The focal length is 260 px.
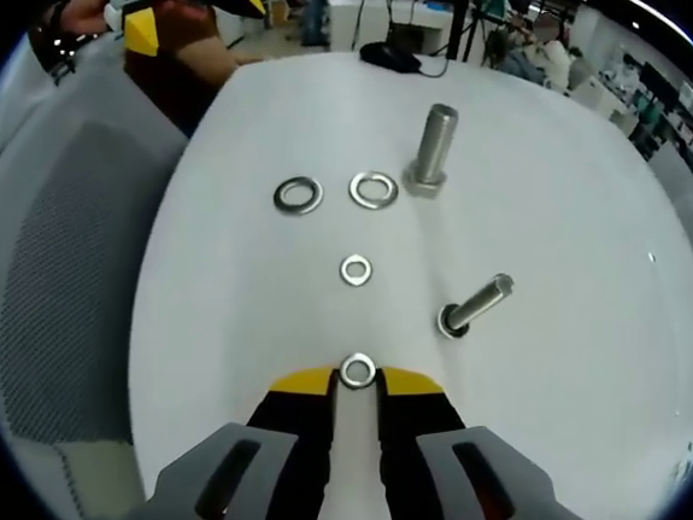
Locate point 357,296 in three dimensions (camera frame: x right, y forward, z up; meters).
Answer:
(0.006, 0.144, -0.021)

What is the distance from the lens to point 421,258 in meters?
0.15

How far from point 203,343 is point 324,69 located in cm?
38.7

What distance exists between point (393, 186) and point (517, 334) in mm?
135

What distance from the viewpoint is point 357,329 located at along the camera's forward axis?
0.442 feet

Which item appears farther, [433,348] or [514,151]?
[514,151]

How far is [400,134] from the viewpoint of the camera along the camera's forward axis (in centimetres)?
21.7

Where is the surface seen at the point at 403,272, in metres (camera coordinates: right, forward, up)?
(0.034, 0.151, -0.007)

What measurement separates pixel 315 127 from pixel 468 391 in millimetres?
249

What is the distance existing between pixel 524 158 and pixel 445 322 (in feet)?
0.72

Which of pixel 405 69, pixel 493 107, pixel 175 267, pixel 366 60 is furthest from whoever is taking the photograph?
pixel 366 60

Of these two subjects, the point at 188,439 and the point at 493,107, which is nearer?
the point at 188,439

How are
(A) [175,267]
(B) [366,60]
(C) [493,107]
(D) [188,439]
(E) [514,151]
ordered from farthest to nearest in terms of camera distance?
(B) [366,60] > (C) [493,107] > (E) [514,151] > (A) [175,267] > (D) [188,439]

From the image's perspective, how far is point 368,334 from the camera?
0.13 m

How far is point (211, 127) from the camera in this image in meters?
0.24

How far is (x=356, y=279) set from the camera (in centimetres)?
14.8

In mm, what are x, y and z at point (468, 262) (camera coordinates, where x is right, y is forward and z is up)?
(79, 153, -2)

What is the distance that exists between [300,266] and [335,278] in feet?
0.07

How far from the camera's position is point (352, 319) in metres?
0.14

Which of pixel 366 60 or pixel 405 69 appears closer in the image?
pixel 405 69

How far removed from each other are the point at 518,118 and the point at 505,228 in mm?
234

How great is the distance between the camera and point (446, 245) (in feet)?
0.52

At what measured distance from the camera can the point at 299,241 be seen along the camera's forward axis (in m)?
0.16
